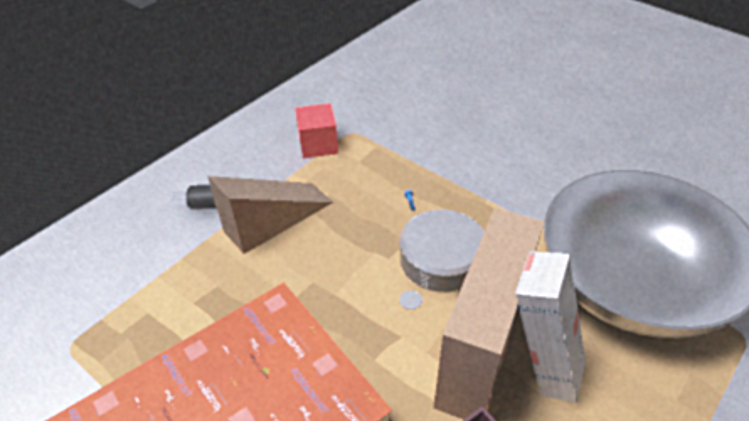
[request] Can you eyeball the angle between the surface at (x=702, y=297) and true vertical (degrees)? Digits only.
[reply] 57
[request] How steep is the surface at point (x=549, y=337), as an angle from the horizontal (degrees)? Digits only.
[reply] 90
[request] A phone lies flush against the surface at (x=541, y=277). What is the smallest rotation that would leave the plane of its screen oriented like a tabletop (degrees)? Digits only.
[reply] 19
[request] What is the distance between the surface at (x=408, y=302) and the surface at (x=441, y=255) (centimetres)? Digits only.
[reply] 5.5
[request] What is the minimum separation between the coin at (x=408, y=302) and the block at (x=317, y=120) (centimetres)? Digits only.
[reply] 21.8
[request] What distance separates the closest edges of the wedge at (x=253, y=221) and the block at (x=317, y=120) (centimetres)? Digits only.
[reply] 4.4
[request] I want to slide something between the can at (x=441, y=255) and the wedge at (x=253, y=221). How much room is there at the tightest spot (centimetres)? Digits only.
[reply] 9.9
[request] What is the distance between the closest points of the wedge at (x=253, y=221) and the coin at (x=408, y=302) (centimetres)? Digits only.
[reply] 14.3
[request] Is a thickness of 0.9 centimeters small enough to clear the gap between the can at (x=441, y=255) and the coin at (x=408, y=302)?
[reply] no
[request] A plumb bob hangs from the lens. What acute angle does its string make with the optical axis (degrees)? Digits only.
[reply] 44
